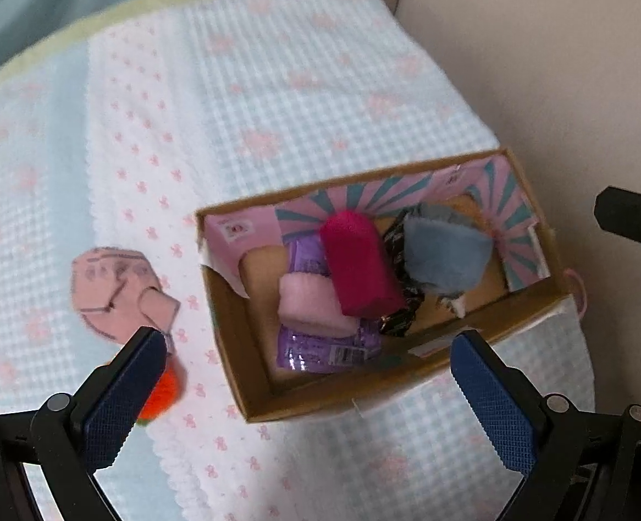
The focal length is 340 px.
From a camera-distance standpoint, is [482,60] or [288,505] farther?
[482,60]

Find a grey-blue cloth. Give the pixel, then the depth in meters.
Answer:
(445, 259), 0.269 meters

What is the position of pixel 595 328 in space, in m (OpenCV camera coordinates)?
(0.524, 0.137, 0.482)

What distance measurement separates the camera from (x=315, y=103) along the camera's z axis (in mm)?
404

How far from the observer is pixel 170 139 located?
1.234 feet

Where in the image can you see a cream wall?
(585,64)

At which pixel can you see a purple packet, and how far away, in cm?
[321,350], 32.3 cm

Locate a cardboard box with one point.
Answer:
(249,388)

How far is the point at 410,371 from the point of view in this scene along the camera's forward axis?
24.4cm

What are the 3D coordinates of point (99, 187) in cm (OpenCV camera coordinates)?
(-27.5, -8.7, 35.1)

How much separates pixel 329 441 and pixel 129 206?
1.112ft

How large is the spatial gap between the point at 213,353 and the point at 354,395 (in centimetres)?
16.2

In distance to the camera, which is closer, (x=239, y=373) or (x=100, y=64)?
(x=239, y=373)

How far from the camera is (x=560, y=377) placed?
0.336 meters

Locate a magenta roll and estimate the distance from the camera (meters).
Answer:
(359, 267), 0.299 meters

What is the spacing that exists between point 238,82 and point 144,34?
0.227 m

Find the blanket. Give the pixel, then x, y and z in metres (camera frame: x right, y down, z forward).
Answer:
(282, 80), at (-0.049, -0.242, 0.412)

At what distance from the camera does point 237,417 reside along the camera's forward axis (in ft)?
1.007

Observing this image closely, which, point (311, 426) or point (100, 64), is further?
point (100, 64)

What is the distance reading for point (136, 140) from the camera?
1.217ft

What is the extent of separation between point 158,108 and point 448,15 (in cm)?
59.4

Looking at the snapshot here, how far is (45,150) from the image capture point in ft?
1.164

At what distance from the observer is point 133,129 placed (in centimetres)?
37.5
